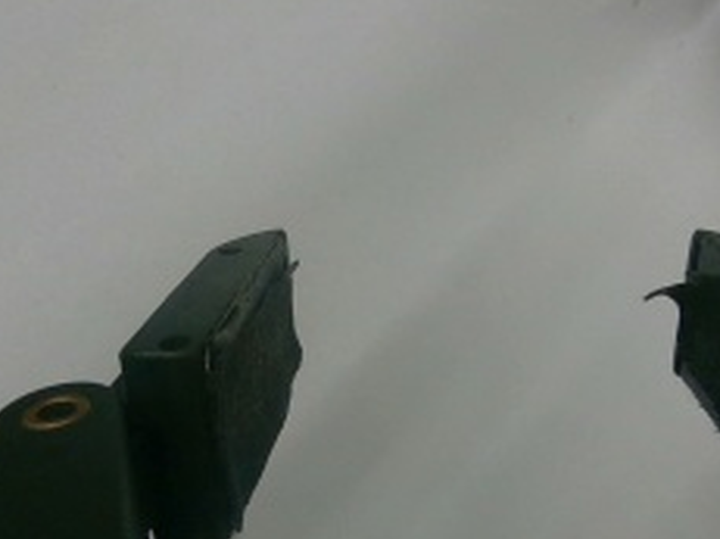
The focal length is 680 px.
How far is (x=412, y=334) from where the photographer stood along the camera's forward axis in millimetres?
208

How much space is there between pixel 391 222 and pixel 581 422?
8.6 centimetres

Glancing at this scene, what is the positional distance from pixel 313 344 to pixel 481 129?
3.58 inches

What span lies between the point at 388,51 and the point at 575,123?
69 millimetres

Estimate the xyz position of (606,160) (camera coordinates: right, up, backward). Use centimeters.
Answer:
(8.3, 3.7, -22.1)

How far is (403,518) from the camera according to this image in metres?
0.193

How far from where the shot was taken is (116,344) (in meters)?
0.213

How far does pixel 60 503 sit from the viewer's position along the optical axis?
0.063 m

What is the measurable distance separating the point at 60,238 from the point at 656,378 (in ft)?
0.627

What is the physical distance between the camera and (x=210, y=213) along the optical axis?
0.733ft

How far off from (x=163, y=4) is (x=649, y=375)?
0.206m

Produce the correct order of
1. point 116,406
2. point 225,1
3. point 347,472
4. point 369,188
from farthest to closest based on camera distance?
point 225,1
point 369,188
point 347,472
point 116,406

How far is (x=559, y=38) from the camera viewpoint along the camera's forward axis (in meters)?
0.235

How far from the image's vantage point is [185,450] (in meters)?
0.077

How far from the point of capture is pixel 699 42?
0.232m

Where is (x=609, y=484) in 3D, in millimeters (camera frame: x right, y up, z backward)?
(74, -64, -192)

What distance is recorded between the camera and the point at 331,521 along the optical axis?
19.4cm

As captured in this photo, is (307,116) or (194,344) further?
(307,116)

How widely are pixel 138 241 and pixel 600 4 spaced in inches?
7.04

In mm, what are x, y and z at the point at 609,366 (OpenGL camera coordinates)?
(77, -30, -202)

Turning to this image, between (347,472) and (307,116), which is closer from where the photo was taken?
(347,472)

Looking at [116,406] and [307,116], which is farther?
[307,116]

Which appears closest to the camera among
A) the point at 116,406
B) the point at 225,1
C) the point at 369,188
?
the point at 116,406
